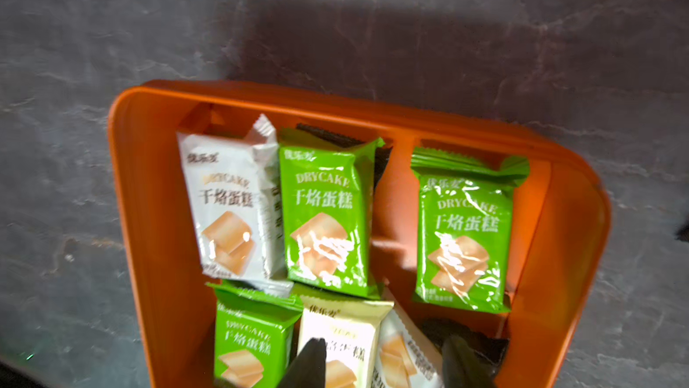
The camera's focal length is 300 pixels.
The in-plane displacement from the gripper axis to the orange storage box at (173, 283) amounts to 11.6 centimetres left and 2.9 centimetres down.
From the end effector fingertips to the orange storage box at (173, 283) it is 13.5 centimetres.
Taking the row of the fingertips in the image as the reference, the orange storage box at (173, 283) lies above it.
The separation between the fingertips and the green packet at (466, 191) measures 8.2 centimetres.
